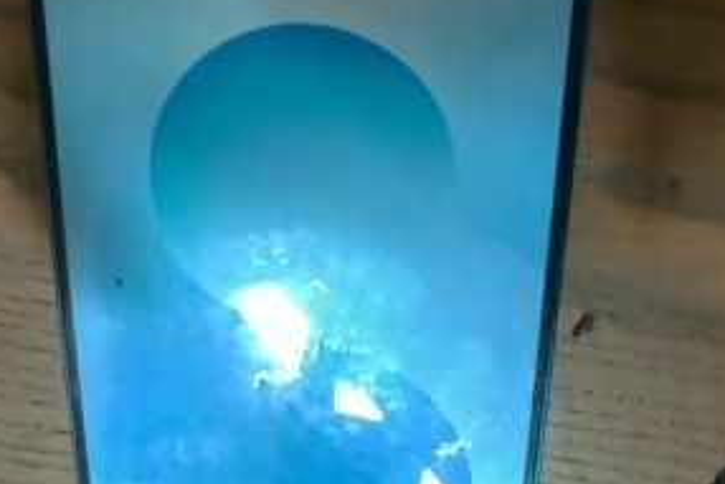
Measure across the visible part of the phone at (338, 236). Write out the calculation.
Physical size ~ 7.4 cm
Edges: (54, 236), (564, 236)
Size in the image = 564 - 54 = 510 px
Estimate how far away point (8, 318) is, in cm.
13.5
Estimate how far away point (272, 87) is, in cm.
11.2
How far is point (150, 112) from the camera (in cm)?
11.5
